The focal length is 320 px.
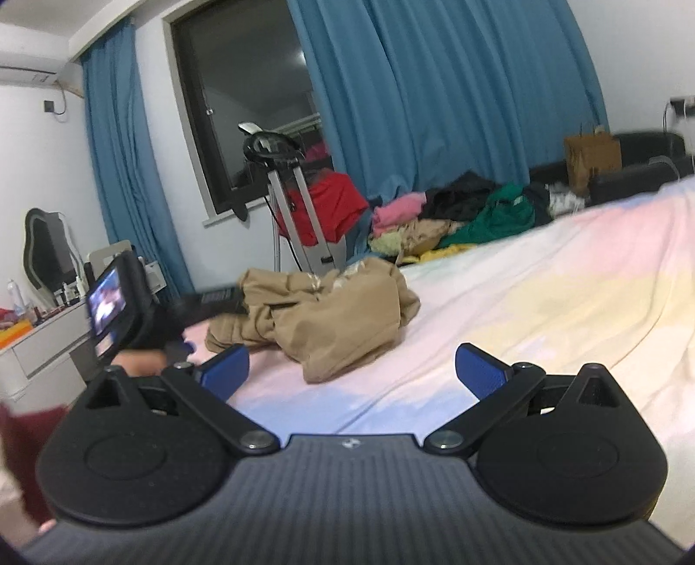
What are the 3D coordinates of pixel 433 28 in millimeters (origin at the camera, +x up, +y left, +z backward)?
(1217, -401, -1260)

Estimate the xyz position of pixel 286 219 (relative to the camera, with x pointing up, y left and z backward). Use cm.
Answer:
(16.9, 22.4, -105.2)

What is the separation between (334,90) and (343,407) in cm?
144.9

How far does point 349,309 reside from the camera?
363 millimetres

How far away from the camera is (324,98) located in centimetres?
133.9

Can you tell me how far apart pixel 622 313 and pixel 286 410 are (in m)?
0.374

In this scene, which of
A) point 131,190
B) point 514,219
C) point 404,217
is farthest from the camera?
point 131,190

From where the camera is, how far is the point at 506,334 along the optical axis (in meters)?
0.310

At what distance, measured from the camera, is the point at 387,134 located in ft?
4.652

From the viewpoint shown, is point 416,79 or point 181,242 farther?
point 181,242

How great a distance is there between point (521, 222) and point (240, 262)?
4.585 feet

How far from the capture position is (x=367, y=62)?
1309mm

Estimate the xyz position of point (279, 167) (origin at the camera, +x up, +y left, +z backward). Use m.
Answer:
(0.351, 0.253, -1.050)

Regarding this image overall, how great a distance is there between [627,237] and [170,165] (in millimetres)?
1993

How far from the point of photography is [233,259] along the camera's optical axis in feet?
5.615

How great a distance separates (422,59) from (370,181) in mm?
686

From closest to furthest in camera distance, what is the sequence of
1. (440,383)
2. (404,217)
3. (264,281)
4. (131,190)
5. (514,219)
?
(440,383) → (264,281) → (514,219) → (404,217) → (131,190)

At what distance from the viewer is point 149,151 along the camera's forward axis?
4.933 feet

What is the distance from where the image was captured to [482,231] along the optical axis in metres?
1.065

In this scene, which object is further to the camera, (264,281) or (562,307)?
(264,281)

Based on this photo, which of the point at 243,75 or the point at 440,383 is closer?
the point at 440,383

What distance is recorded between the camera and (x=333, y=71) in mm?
1326

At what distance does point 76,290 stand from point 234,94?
138.3cm
